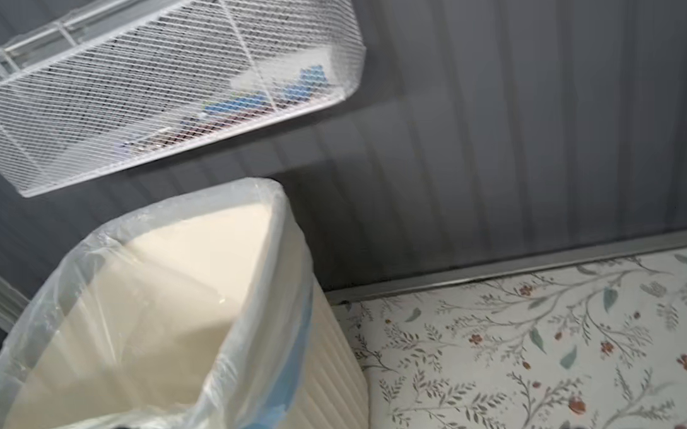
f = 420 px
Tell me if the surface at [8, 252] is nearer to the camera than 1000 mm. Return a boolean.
True

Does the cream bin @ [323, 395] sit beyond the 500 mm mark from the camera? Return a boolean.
False

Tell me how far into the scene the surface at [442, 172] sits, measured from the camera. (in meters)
Roughly 0.532 m.

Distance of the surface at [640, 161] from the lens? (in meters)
Approximately 0.488 m.

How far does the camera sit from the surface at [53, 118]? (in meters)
It's roughly 0.379 m from the lens.

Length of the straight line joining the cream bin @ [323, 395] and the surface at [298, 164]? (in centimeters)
It comes to 27.7 cm.

